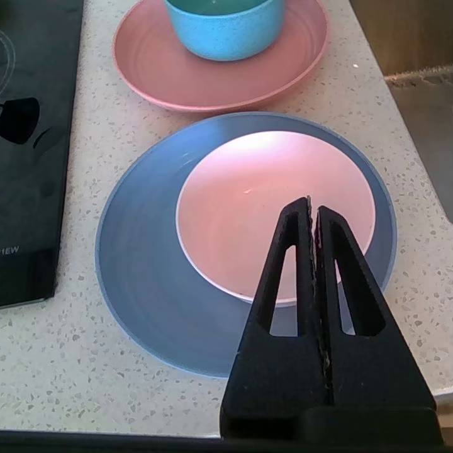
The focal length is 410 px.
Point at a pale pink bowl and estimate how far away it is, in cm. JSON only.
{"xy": [255, 188], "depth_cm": 28.9}
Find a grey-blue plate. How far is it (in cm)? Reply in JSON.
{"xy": [141, 276], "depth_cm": 27.0}
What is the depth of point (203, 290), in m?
0.271
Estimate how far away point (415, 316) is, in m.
0.261
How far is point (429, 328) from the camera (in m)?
0.257
